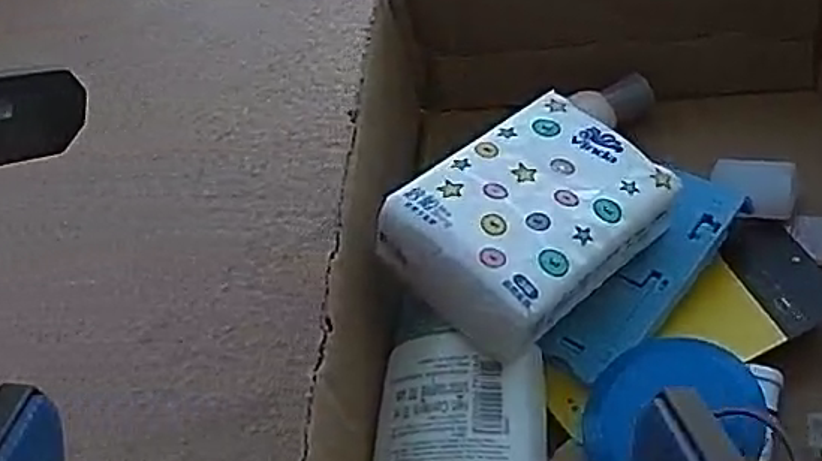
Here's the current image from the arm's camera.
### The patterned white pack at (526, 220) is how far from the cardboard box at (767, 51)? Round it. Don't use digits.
thirteen centimetres

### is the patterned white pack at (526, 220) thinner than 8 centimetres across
yep

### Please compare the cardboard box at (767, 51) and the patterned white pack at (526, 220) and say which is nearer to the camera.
the patterned white pack

